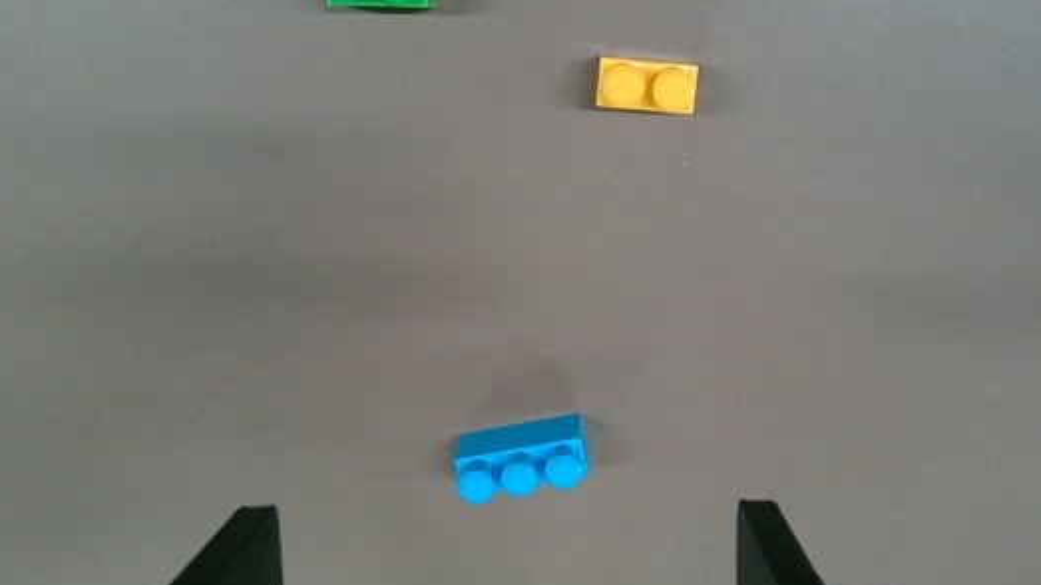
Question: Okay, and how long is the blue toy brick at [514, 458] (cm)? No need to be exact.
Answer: 9

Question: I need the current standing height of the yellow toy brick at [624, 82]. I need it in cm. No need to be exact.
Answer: 5

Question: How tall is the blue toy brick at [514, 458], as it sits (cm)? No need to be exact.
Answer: 5

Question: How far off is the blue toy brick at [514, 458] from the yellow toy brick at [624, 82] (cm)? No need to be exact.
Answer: 28

